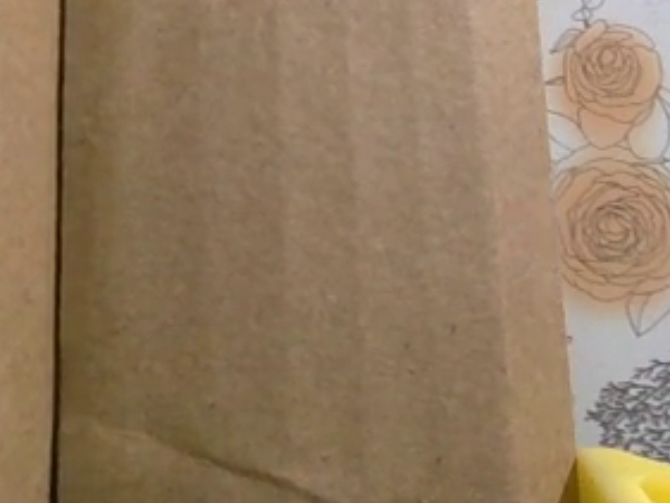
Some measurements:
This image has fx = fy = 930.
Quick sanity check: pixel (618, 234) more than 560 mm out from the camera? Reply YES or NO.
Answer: NO
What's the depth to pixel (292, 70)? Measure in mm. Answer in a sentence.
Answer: The distance between the lens and pixel (292, 70) is 80 mm.
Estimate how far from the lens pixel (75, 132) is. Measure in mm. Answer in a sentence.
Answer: The distance between the lens and pixel (75, 132) is 77 mm.
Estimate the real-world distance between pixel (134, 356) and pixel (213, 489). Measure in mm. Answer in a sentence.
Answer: The segment joining pixel (134, 356) and pixel (213, 489) has a length of 12 mm.
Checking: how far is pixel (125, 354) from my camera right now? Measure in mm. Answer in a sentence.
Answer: Pixel (125, 354) is at a depth of 76 mm.
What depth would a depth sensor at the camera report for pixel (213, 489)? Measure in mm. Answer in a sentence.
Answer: The distance between the lens and pixel (213, 489) is 75 mm.
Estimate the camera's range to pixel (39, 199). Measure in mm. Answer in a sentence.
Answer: Relative to the camera, pixel (39, 199) sits at a depth of 71 mm.
